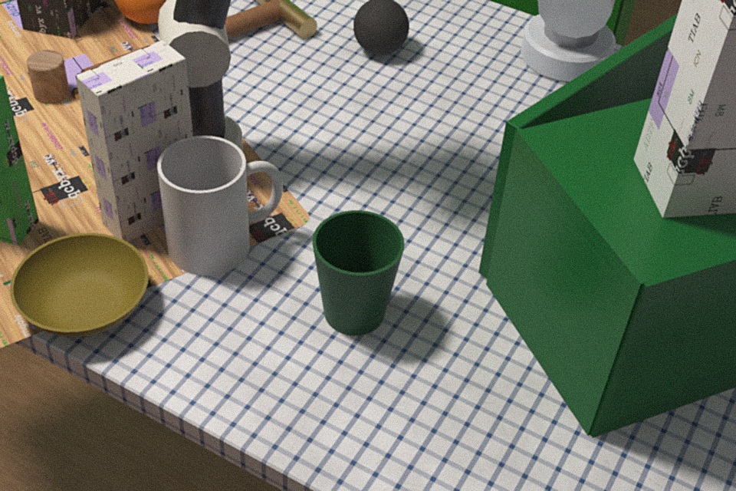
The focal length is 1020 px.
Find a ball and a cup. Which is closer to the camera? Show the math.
Ball: at (381, 26), depth ≈ 118.1 cm
Cup: at (358, 253), depth ≈ 92.8 cm
Depths: 92.8 < 118.1
Closer: cup
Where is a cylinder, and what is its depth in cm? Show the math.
Location: (48, 77)
Opposite edges: (43, 51), (53, 102)
Size in pixels = √((53 - 43)² + (102 - 51)²) = 52 px
Real size ≈ 5.7 cm
Distance from the camera = focal length · real size / size in pixels = 1020 · 5.7 / 52 = 111.8 cm
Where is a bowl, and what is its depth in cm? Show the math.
Location: (79, 284)
Opposite edges: (10, 285), (146, 285)
Size in pixels = 146 - 10 = 136 px
Real size ≈ 11.7 cm
Distance from the camera = focal length · real size / size in pixels = 1020 · 11.7 / 136 = 87.8 cm
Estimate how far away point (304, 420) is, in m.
0.85
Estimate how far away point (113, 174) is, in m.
0.92
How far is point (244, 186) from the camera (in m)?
0.93
